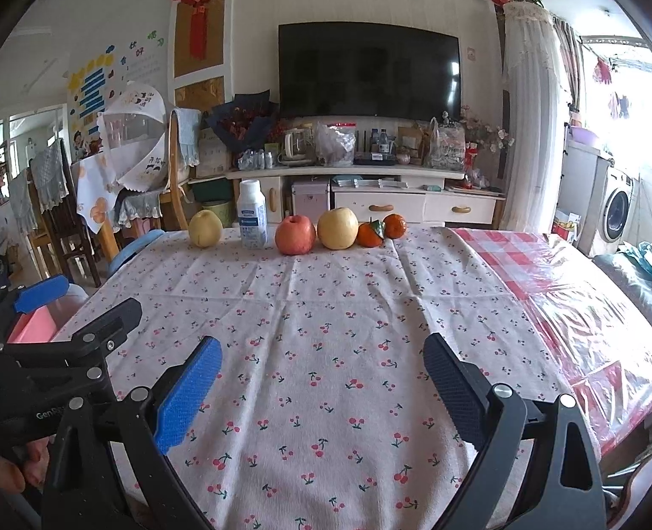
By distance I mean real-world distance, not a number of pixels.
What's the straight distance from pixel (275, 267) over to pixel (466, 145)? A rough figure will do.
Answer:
5 ft
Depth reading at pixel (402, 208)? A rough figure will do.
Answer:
5 ft
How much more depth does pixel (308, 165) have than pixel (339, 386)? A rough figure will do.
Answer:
4 ft
